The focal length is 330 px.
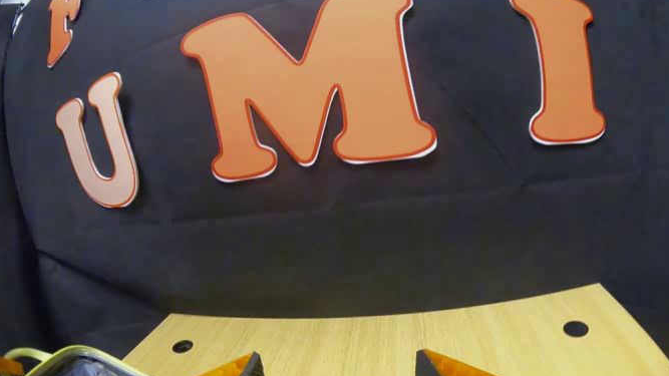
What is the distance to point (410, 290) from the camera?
56.6cm

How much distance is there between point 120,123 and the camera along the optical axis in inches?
19.34

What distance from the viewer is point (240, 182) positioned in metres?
0.516

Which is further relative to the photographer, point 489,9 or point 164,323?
point 164,323

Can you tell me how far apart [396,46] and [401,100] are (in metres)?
0.089

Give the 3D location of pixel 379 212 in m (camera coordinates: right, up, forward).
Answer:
(0.072, -0.043, 0.507)

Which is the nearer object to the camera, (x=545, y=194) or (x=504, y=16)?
(x=504, y=16)

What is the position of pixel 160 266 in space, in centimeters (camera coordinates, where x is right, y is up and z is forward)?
(-37.8, -18.5, 60.8)

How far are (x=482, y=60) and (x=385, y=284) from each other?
46.1 centimetres

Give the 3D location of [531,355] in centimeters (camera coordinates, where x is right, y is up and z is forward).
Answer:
(34.5, -31.5, 40.7)

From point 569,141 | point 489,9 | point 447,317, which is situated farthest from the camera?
point 447,317

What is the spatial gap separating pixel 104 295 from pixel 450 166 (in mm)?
847

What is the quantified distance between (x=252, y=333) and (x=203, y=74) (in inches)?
23.19

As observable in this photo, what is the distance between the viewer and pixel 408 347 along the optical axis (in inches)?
20.04

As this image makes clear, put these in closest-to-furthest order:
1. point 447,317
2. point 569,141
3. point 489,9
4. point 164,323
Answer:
point 489,9
point 569,141
point 447,317
point 164,323

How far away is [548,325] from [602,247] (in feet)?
0.698

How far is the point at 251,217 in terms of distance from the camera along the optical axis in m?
0.539

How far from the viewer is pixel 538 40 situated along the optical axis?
36.2 centimetres

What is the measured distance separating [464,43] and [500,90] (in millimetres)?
92

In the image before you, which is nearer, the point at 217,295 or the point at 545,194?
the point at 545,194

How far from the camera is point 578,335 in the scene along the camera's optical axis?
0.410m

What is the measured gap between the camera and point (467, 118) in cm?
42.9

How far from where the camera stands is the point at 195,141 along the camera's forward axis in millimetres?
496
